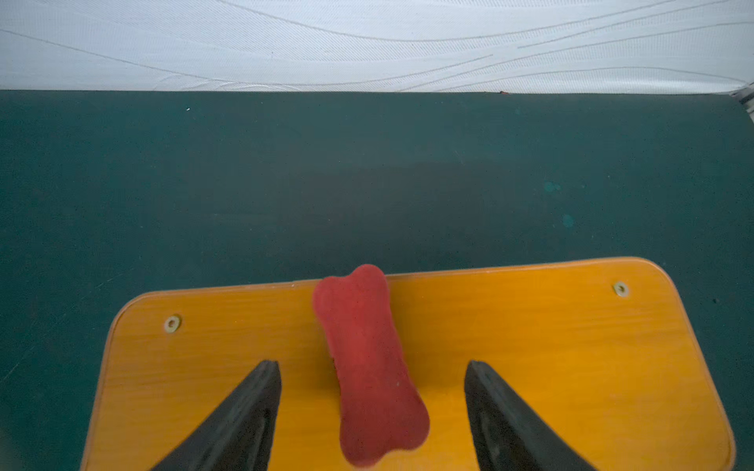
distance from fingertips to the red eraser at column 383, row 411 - 0.9 in
